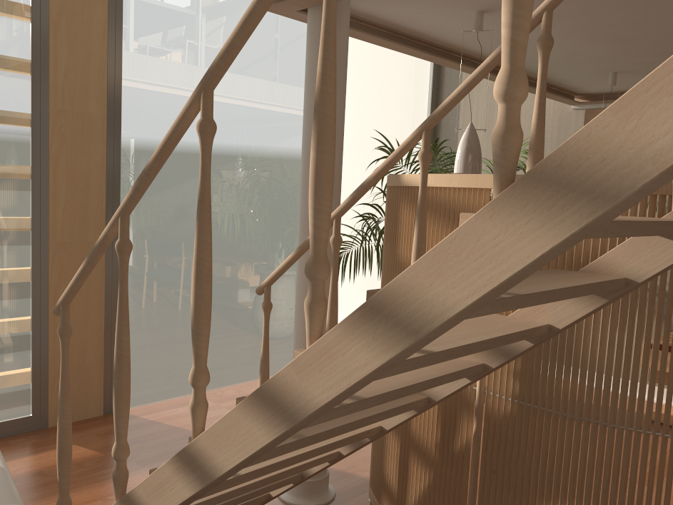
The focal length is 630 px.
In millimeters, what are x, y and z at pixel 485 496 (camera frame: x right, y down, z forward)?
(541, 885, 2290)

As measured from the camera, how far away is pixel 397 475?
2.71m

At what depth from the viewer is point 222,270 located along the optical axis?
15.7 feet

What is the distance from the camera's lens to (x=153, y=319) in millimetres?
4412

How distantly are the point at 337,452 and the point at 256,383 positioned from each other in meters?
2.59

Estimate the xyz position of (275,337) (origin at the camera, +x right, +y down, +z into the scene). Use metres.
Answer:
(-0.51, 0.71, 5.26)

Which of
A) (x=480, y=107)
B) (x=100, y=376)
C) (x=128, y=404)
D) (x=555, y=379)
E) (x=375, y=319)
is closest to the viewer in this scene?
(x=375, y=319)

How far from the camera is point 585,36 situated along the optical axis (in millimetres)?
3517

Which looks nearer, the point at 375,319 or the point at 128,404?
the point at 375,319

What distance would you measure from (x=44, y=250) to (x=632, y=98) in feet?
12.0

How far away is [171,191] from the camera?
14.5 feet

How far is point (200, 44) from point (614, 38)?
2679 mm

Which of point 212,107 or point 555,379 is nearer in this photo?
point 212,107

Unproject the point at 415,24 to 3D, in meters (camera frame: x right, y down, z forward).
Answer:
(0.43, -1.24, 3.45)

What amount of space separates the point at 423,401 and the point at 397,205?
89 centimetres

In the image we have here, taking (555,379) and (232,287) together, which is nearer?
(555,379)

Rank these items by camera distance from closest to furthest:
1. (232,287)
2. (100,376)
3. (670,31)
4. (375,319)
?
(375,319) < (670,31) < (100,376) < (232,287)

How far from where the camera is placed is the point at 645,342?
6.37 feet

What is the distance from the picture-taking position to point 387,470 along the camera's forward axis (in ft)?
9.12

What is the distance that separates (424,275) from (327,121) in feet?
1.29

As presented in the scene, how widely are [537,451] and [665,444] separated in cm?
40

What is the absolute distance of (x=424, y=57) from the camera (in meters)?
3.89

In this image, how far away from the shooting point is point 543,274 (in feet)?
5.66
